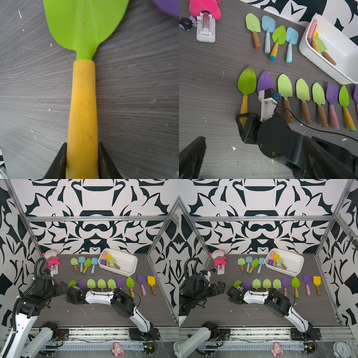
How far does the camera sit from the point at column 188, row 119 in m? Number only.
0.270
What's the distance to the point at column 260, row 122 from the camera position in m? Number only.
0.265
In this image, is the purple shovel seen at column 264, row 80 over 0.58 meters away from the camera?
No
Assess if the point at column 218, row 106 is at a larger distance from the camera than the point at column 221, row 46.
No
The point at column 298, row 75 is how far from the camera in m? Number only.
0.506
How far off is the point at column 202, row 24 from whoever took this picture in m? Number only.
0.336
